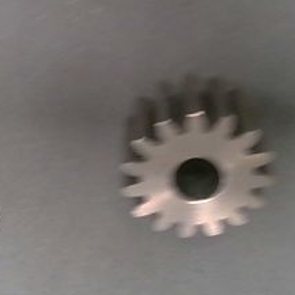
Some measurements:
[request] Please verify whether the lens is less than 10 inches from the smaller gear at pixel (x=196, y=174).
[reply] yep
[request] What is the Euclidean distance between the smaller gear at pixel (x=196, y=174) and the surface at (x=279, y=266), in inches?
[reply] roughly 2.8 inches
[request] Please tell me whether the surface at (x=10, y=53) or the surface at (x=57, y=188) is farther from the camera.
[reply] the surface at (x=57, y=188)
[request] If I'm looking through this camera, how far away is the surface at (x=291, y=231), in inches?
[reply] roughly 7.8 inches
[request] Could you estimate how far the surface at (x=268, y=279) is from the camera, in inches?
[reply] roughly 8.3 inches
